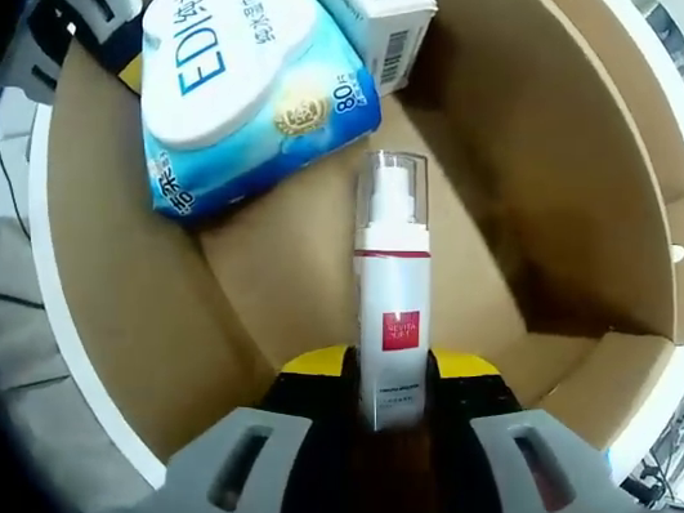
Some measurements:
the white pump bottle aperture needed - 3 cm
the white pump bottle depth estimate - 10 cm
